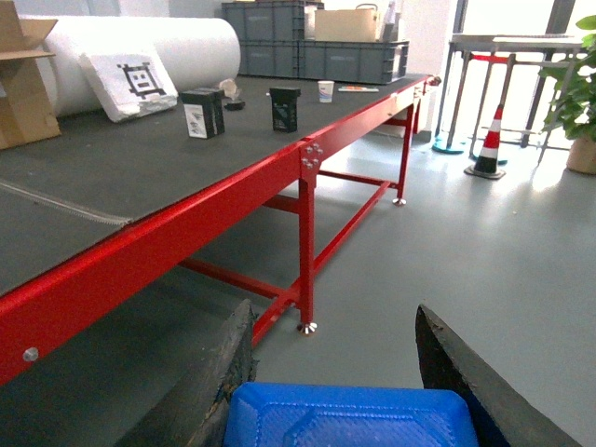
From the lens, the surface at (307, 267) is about 1304 mm away.
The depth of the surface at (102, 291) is 574 mm.
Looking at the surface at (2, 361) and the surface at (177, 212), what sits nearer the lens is the surface at (2, 361).
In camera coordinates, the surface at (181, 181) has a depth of 824 mm.
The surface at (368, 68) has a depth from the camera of 2116 mm.
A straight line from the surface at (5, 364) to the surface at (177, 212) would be 335 mm long.
